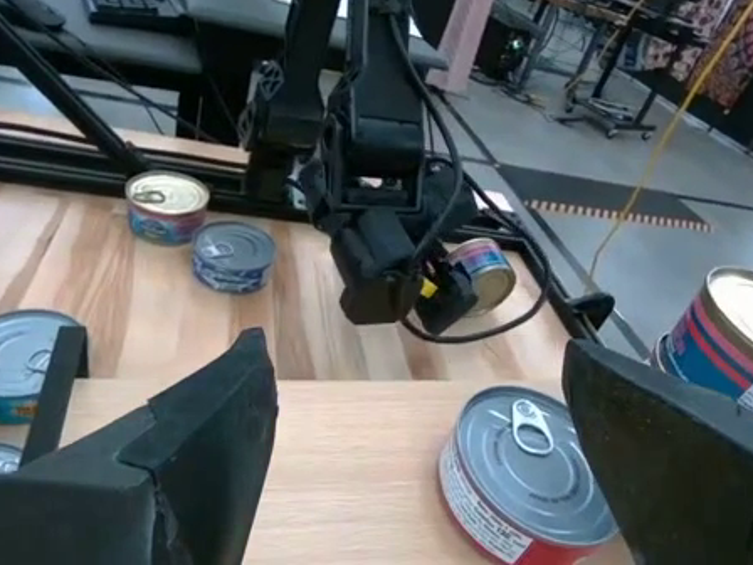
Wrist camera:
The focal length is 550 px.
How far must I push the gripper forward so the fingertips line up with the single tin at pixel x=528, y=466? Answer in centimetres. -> 11.1
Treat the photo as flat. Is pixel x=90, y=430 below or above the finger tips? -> below
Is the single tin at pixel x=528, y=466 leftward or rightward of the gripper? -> right
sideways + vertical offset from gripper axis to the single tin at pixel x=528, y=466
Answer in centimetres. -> 6.2 right, then 12.4 down
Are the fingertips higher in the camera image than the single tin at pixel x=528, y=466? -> yes
